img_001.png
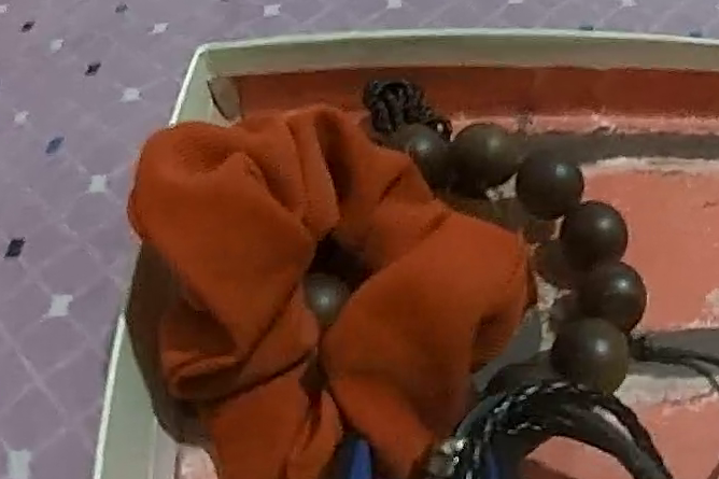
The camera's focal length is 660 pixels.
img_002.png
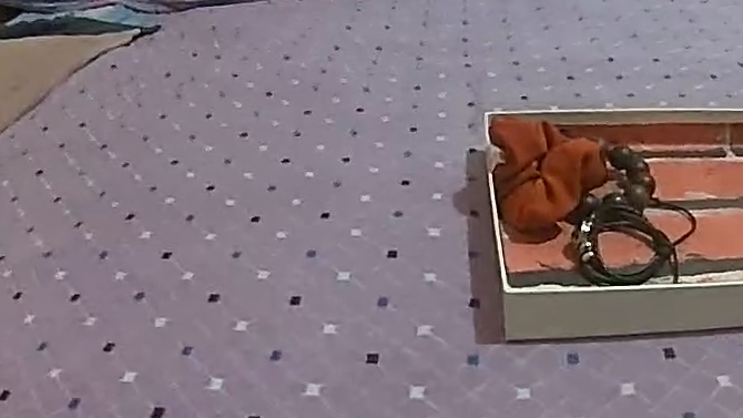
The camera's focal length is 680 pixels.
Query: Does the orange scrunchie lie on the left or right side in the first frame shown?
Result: left
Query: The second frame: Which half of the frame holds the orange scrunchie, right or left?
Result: right
